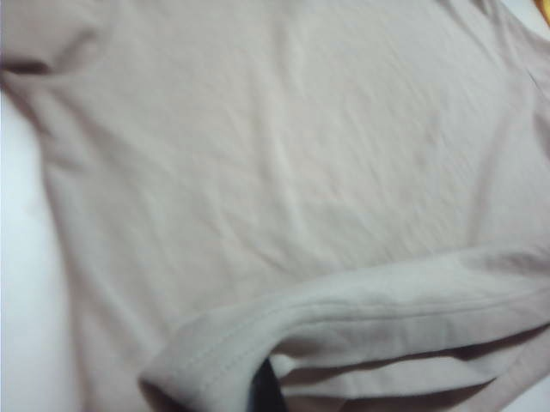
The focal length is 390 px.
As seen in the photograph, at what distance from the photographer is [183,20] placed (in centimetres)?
24.8

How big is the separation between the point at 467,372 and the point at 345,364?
0.281ft

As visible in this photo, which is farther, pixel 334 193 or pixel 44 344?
pixel 334 193

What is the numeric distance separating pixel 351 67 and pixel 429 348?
0.218m

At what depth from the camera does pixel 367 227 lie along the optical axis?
0.261 meters

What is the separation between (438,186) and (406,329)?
14.8 cm

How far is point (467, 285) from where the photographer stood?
24.4 cm

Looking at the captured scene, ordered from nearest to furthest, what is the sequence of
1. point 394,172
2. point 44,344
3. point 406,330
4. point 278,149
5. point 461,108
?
point 44,344 < point 406,330 < point 278,149 < point 394,172 < point 461,108

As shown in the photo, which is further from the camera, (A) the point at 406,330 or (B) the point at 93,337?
(A) the point at 406,330

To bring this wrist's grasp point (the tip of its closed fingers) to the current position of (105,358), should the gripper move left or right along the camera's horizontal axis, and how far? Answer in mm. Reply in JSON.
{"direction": "left", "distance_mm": 64}

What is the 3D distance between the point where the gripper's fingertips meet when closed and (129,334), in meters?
0.095

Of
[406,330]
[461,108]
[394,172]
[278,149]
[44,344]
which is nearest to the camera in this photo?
[44,344]

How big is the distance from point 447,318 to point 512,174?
0.220 metres

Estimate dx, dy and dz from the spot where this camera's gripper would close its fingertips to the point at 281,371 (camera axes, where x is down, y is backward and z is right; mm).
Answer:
(35, -78, 9)

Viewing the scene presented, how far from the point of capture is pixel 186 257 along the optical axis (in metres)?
0.195

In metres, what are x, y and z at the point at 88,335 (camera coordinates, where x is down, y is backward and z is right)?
(0.053, -0.161, -0.080)

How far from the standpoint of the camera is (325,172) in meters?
0.261

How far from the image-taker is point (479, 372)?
0.229 metres

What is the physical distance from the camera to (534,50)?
1.721 ft

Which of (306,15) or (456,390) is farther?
(306,15)

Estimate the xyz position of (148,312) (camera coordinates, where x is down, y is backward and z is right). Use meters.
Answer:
(0.048, -0.177, -0.061)

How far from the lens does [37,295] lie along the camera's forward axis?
0.529 feet

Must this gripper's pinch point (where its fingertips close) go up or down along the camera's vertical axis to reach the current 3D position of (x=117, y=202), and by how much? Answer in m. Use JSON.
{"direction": "up", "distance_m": 0.040}

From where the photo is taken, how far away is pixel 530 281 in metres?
0.279

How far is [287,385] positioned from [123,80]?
0.177 metres

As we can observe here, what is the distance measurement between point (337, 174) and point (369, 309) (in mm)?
101

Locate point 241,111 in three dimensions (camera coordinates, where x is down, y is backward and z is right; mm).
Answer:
(-60, -245, -25)
